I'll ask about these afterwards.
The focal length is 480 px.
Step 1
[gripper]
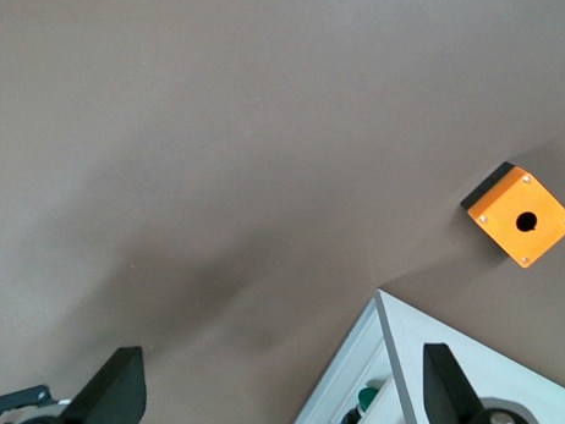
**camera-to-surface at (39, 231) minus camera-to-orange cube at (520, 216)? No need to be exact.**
Measured from the camera, the surface at (39, 231) sits behind the orange cube at (520, 216) by 12 centimeters.

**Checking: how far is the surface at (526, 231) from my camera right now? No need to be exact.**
The camera sees the surface at (526, 231) at a depth of 47 centimeters.

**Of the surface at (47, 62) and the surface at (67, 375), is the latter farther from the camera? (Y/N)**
Y

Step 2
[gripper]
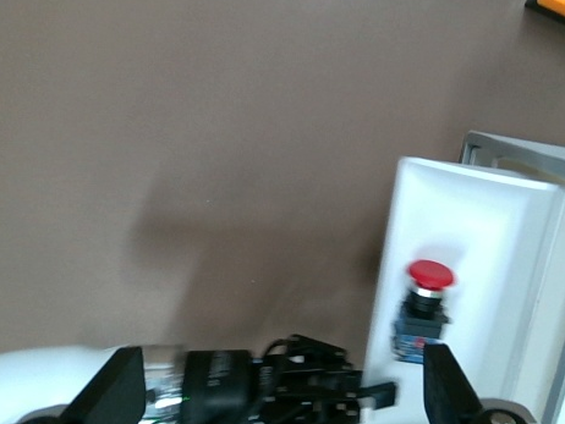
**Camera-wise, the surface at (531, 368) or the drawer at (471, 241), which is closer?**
The surface at (531, 368) and the drawer at (471, 241) differ in depth, and the closer of them is the surface at (531, 368).

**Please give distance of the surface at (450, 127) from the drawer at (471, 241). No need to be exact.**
The surface at (450, 127) and the drawer at (471, 241) are 18 centimeters apart.

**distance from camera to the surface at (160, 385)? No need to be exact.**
In camera coordinates, the surface at (160, 385) has a depth of 34 centimeters.

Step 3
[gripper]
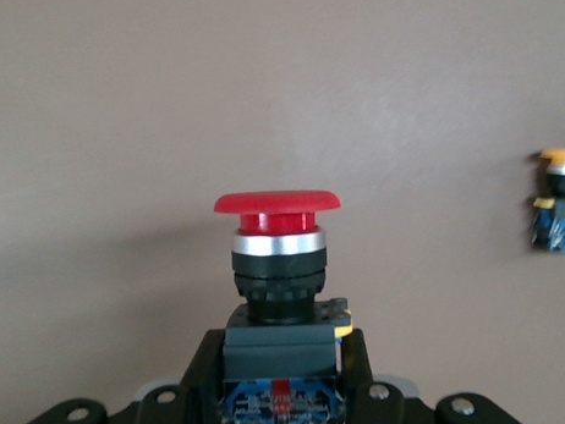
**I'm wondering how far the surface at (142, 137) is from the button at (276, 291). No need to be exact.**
The distance of the button at (276, 291) from the surface at (142, 137) is about 25 centimeters.

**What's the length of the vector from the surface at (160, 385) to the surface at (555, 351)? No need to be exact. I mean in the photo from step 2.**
The distance from the surface at (160, 385) to the surface at (555, 351) is 26 centimeters.

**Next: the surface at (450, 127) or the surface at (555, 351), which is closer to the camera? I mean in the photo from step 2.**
The nearer to the camera, of the surface at (450, 127) and the surface at (555, 351), is the surface at (555, 351).

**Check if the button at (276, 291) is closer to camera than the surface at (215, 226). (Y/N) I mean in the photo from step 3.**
Y

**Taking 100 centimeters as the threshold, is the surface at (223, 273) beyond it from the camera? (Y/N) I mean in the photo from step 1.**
N

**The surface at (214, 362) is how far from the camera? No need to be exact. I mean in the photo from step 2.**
The z-distance from the camera to the surface at (214, 362) is 36 centimeters.

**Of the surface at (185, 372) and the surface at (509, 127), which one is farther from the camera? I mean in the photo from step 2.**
Out of the surface at (509, 127) and the surface at (185, 372), the one further from the camera is the surface at (509, 127).

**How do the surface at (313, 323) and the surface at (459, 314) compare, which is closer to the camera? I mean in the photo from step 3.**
Weighing the surface at (313, 323) against the surface at (459, 314) for camera distance, the nearer is the surface at (313, 323).

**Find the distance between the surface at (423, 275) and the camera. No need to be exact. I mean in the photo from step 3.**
The scene depth at the surface at (423, 275) is 36 centimeters.

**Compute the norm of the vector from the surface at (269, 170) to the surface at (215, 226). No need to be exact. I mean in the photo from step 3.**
The direct distance between the surface at (269, 170) and the surface at (215, 226) works out to 6 centimeters.

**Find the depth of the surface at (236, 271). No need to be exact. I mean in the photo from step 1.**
The surface at (236, 271) lies at roughly 58 centimeters from the camera.

